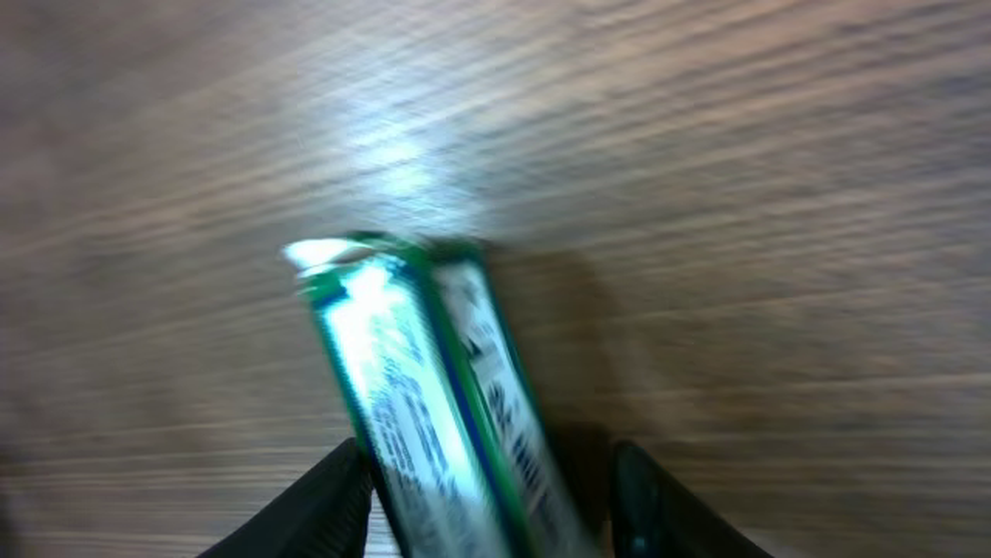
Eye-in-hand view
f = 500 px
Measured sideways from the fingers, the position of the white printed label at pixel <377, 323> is 2 centimetres left.
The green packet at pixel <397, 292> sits 4 centimetres from the gripper's fingertips.
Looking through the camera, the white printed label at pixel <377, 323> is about 8 centimetres away.
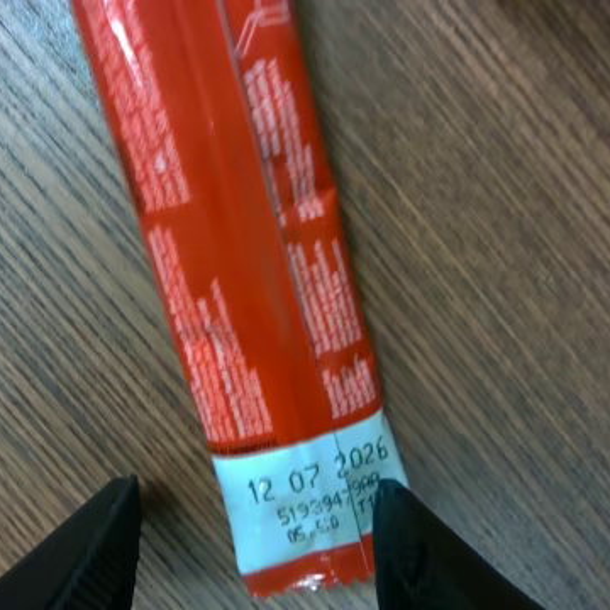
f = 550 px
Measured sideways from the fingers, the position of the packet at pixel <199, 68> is 1 centimetre left.
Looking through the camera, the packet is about 9 centimetres away.
